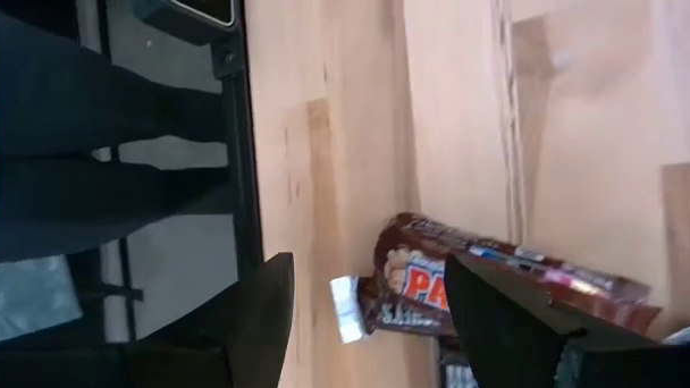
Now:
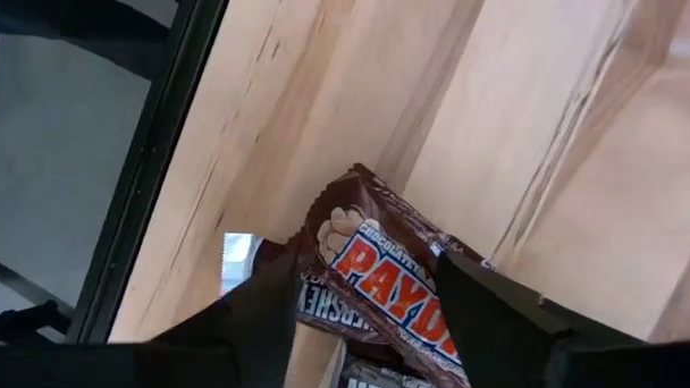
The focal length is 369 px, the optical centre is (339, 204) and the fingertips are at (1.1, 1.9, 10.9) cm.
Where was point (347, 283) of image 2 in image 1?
[418, 301]
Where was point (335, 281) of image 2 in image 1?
[410, 303]
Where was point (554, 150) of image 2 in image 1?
[512, 168]
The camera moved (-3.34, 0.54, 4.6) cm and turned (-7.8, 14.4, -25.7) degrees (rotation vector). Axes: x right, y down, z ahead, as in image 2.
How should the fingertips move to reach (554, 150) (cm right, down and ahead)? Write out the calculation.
In image 1: (512, 168)
Lens distortion: small
Without the rotation = (512, 168) rotated by (7.8, -14.4, 25.7) degrees = (422, 177)
Shift in x = 422 - 554 = -132 px
Pixels from centre = 422 - 339 = 83 px
Depth = (focal length · move right - pixels from centre · move ahead) / shift = (369 · (-3.34) - 83 · 4.6) / (-132) = (-1232.46 - 381.8) / (-132) = -1614.26 / (-132) = 12.2 cm
Right of the camera = (x - centre x) · depth / focal length = (554 - 339) · 12.2 / 369 = 7.1 cm
Down from the camera = (y - centre y) · depth / focal length = (150 - 204) · 12.2 / 369 = -1.8 cm
Offset = (right, down, depth) - fingertips = (7.1, -1.8, 12.2) - (1.1, 1.9, 10.9) = (6.0, -3.7, 1.3) cm
Between the fingers? no
